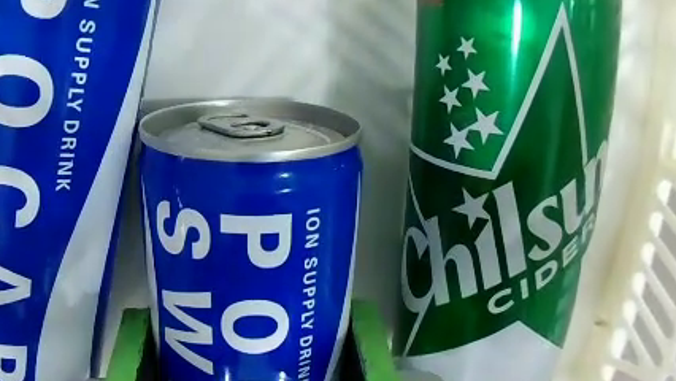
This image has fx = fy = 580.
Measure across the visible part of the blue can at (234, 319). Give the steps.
Actual span ≈ 4.4 cm
Endpoints: (153, 319), (348, 319)
Apparent span = 348 - 153 = 195 px
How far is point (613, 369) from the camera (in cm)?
18.0
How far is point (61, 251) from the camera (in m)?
0.115
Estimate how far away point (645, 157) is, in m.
0.168
